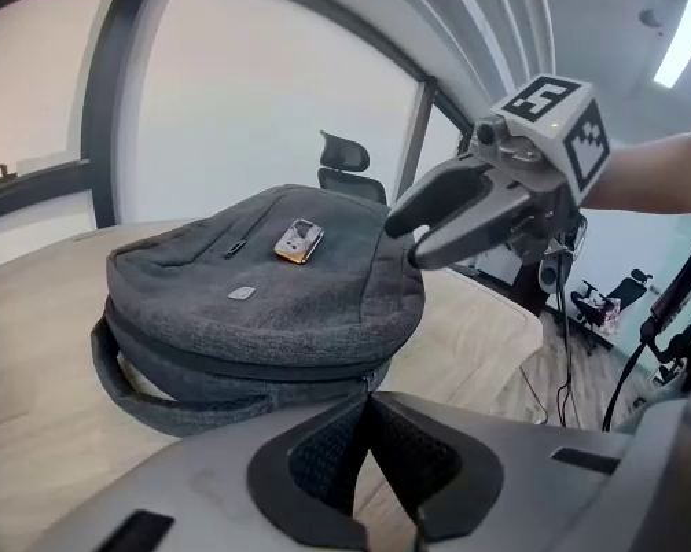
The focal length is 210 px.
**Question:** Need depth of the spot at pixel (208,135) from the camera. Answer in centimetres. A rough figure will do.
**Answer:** approx. 66 cm

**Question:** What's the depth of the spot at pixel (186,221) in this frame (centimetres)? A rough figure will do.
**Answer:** approx. 47 cm

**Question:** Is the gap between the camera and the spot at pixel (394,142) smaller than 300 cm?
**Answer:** yes

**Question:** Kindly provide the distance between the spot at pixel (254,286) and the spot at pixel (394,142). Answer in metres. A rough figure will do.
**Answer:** approx. 1.47 m

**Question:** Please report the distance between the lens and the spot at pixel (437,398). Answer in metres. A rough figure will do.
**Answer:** approx. 0.15 m

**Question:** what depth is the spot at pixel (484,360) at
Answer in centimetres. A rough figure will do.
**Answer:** approx. 19 cm

